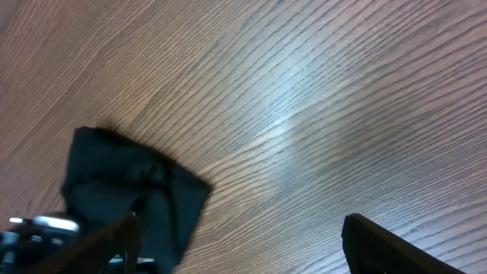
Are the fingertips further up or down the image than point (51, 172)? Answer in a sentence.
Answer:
In the image, the fingertips appear further down.
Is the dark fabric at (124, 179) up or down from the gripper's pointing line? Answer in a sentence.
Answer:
For pointing at the dark fabric at (124, 179), the required vertical shift in the gripper's own frame is down.
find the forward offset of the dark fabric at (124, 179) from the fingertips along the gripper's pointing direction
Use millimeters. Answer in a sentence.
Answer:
Ignoring sideways offset, the dark fabric at (124, 179) is ahead of the fingertips along the gripper's pointing direction by 216 millimeters.
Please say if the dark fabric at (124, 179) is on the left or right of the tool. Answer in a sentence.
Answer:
Relative to my fingers, the dark fabric at (124, 179) is on my left.
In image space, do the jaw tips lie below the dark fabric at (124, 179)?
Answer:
Yes.
